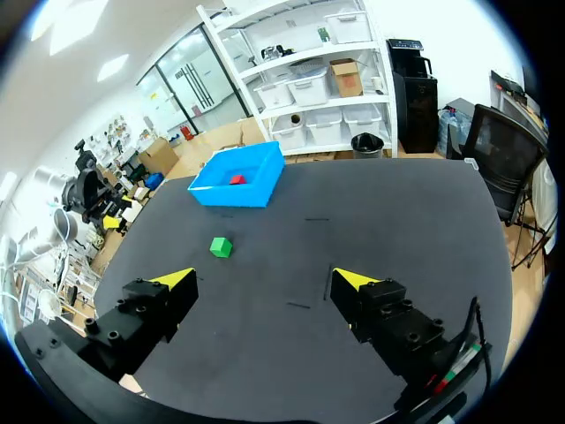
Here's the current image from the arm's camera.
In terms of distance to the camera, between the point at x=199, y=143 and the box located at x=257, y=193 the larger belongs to the point at x=199, y=143.
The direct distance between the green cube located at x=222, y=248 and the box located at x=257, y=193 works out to 5.2 inches.
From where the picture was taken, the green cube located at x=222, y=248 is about 13.6 inches away.
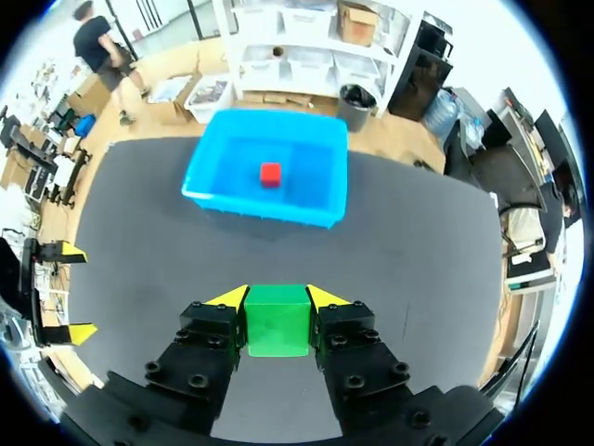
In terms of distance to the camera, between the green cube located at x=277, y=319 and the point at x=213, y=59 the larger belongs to the point at x=213, y=59.
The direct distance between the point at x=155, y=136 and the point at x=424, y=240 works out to 71.2 inches.
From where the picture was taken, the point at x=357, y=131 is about 47.4 inches away.
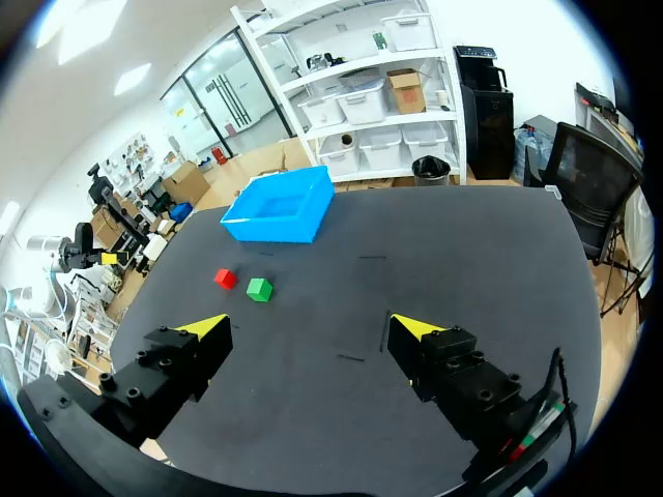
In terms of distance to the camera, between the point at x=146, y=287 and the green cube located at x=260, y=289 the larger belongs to the point at x=146, y=287.
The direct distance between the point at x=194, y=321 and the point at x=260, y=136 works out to 152.8 inches.
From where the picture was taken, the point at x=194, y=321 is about 15.3 inches away.
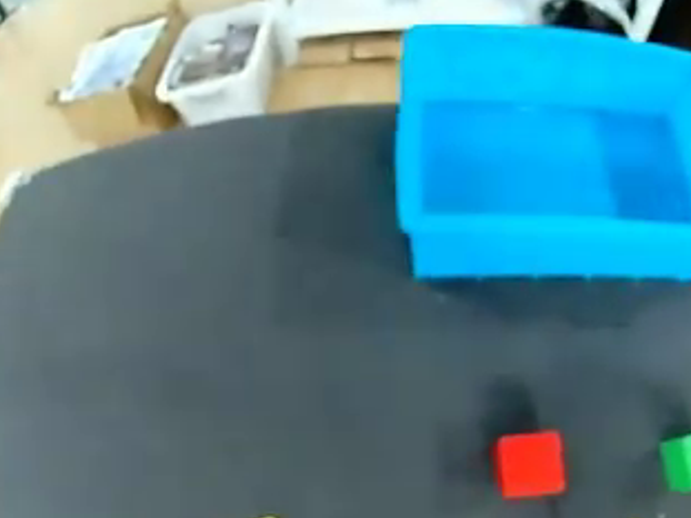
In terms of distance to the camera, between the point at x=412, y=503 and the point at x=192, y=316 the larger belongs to the point at x=192, y=316.
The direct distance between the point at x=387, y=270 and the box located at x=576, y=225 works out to 4.7 inches.
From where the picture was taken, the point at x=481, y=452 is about 9.1 inches away.
